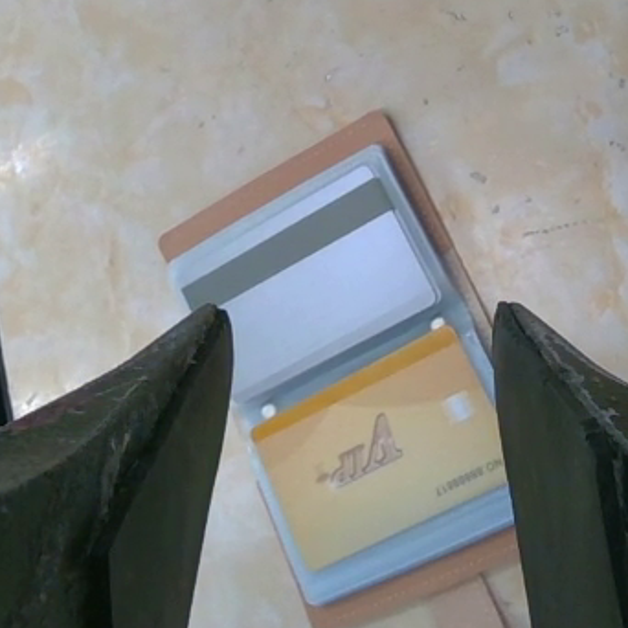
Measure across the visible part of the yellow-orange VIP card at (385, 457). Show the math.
Actual size: about 5.3 cm
Endpoints: (349, 377), (416, 524)
Apparent size = sqrt((416 - 349)^2 + (524 - 377)^2) = 162 px
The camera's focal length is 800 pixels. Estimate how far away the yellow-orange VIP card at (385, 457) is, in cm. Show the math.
Distance = focal length * actual size / apparent size = 800 * 5.3 / 162 = 26.2 cm
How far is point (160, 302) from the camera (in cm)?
31.8
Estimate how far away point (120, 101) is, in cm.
33.6
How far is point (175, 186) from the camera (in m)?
0.32
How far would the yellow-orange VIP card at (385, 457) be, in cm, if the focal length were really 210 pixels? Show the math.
Distance = focal length * actual size / apparent size = 210 * 5.3 / 162 = 6.9 cm
